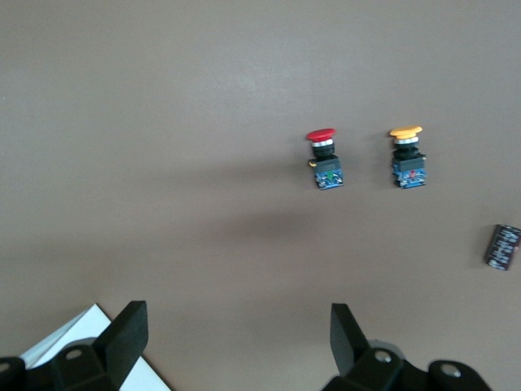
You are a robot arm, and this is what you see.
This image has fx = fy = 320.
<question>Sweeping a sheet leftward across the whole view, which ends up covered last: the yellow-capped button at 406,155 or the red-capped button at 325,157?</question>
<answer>the red-capped button</answer>
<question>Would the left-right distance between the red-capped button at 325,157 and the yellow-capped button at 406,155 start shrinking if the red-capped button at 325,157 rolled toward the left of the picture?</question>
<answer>no</answer>
